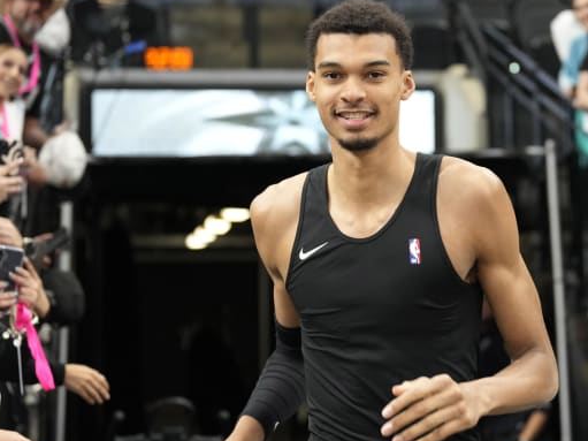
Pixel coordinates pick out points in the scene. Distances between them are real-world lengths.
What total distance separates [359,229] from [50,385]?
3.48 meters

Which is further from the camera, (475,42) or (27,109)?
(475,42)

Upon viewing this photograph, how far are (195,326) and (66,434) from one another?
14.4m

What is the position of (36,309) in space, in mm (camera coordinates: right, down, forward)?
(-1106, 380, 11322)

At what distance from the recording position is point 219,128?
23740mm

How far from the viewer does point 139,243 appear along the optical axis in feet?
100

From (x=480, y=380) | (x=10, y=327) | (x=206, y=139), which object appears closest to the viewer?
(x=480, y=380)

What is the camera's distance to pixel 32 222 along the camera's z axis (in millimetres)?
14840

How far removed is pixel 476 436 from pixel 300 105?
57.2ft

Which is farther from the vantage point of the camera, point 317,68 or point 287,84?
point 287,84

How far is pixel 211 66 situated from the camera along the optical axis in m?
26.0

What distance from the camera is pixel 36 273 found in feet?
35.3

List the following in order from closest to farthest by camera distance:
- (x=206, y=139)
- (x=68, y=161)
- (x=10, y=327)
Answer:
1. (x=10, y=327)
2. (x=68, y=161)
3. (x=206, y=139)

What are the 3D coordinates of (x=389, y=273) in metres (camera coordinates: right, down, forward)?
(0.24, 0.13, 6.50)

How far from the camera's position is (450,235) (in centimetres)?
656

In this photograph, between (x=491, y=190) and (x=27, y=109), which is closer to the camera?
(x=491, y=190)

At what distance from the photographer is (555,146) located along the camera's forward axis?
67.7 feet

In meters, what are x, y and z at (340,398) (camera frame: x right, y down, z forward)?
(0.12, 0.45, 6.61)

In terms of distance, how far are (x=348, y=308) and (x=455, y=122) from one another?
18215mm

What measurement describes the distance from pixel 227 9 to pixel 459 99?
11.3 ft

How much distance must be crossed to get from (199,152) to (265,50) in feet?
10.6

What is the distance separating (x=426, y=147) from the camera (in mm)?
23863

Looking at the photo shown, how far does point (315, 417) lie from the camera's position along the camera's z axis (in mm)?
6779
